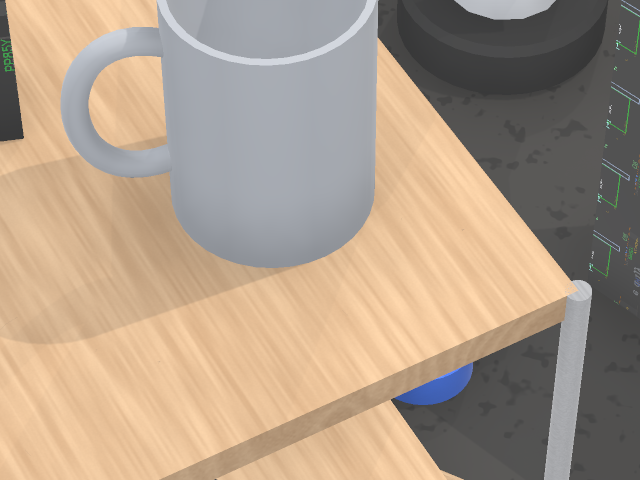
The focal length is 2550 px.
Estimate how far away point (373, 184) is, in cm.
93.7
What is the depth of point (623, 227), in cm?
117.1
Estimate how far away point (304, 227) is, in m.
0.911
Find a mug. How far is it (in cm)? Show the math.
Location: (251, 121)
Endpoints: (66, 133), (375, 133)
Apparent size = 375 - 66 = 309 px
True size ~ 10.9 cm
Depth = focal length * true size / apparent size = 2550 * 10.9 / 309 = 90.0 cm
